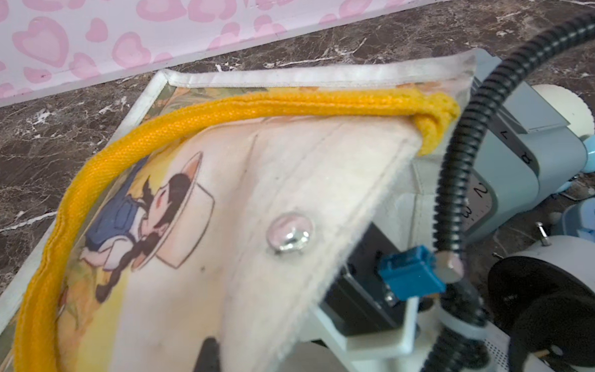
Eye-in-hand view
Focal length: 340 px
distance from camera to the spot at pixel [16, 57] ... 40.9 centimeters
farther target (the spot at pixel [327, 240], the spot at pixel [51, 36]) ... the spot at pixel [51, 36]
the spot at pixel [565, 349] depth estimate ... 31.1 centimeters
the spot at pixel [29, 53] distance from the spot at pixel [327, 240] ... 55.0 centimeters
